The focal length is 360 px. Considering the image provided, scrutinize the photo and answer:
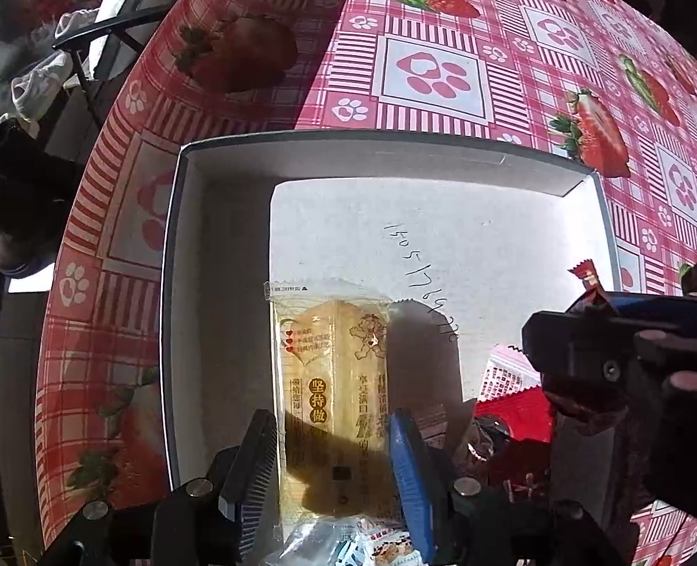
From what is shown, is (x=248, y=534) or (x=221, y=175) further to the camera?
(x=221, y=175)

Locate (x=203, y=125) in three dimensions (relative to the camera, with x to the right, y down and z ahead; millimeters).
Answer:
(-82, -94, 182)

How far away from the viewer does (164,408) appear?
124 millimetres

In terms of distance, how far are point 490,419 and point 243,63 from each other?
24.6cm

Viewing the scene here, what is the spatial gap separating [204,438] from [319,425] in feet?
0.273

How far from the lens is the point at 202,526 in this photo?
0.198 feet

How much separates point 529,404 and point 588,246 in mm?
105

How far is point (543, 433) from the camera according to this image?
12.7cm

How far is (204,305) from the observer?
0.552 ft

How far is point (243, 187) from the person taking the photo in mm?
181

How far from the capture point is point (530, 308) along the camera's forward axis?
0.588ft

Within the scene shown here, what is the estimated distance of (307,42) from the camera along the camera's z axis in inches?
8.35

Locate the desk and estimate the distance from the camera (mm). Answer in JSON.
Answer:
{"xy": [456, 72], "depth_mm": 215}

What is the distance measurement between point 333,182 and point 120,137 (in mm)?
112

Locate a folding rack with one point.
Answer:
(107, 31)

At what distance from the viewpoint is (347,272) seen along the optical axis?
176 mm

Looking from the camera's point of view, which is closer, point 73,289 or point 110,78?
point 73,289

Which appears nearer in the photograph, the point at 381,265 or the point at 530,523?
the point at 530,523

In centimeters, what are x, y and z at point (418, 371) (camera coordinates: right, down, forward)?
(3.5, 4.3, 16.9)
